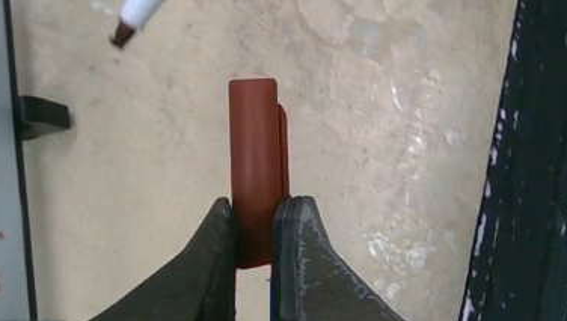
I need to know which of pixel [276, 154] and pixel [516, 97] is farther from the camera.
pixel [516, 97]

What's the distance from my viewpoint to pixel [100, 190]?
about 33.3 cm

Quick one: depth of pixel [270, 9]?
about 36.4 cm

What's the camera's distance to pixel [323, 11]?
about 36.9 cm

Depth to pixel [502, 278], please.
about 35.3 cm

